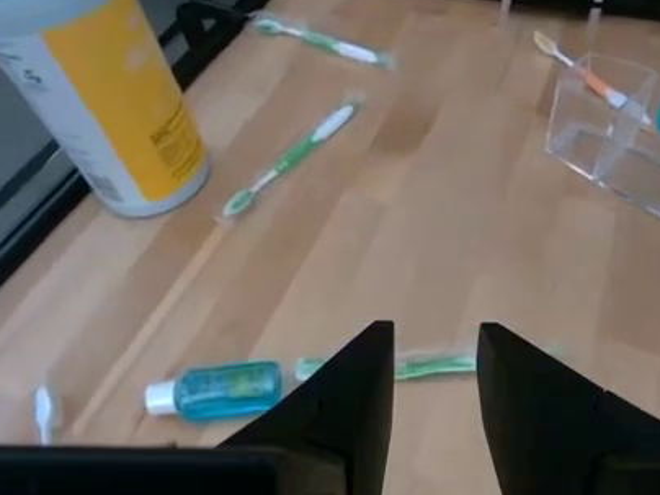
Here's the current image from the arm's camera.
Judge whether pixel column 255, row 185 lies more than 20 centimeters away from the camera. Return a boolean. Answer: true
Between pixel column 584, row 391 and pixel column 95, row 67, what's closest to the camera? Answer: pixel column 584, row 391
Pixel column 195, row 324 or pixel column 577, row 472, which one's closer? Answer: pixel column 577, row 472
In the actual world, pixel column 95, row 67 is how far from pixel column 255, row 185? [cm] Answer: 16.4 centimeters
